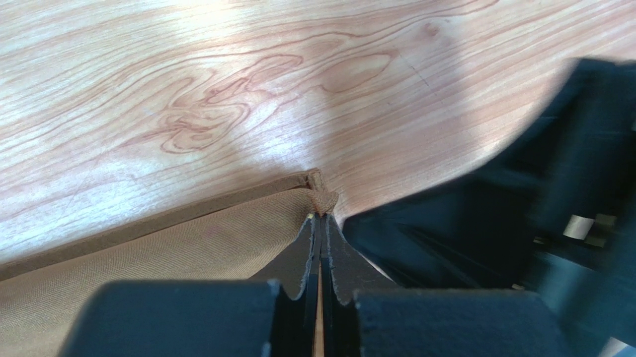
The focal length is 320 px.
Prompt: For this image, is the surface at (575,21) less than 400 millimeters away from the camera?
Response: Yes.

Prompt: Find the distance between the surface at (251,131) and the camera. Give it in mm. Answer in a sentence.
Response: The distance from the camera to the surface at (251,131) is 167 millimeters.

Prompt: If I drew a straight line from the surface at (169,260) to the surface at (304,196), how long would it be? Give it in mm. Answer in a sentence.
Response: Between the surface at (169,260) and the surface at (304,196), the distance is 75 millimeters.

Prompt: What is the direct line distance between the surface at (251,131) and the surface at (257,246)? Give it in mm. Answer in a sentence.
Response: The segment joining the surface at (251,131) and the surface at (257,246) has a length of 61 millimeters.

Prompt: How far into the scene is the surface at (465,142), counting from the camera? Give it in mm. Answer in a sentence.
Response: In camera coordinates, the surface at (465,142) has a depth of 213 millimeters.

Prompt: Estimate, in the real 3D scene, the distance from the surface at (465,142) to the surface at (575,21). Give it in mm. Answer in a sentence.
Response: The distance separating the surface at (465,142) and the surface at (575,21) is roughly 117 millimeters.

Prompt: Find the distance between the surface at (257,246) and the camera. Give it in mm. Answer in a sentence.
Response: From where the picture was taken, the surface at (257,246) is about 172 millimeters away.

